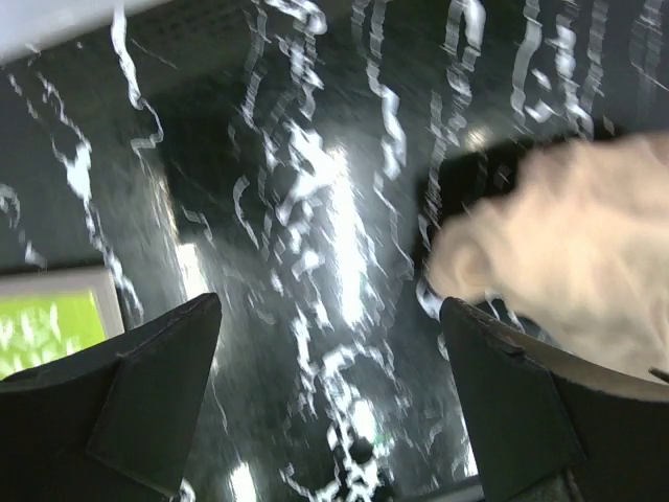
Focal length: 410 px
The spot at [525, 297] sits 24.5 cm from the camera.
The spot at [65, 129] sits 20.7 cm from the camera.
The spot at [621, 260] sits 25.8 cm from the camera.
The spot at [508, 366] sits 9.7 cm from the camera.
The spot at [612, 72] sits 28.1 cm from the camera.
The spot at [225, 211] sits 24.0 cm from the camera.
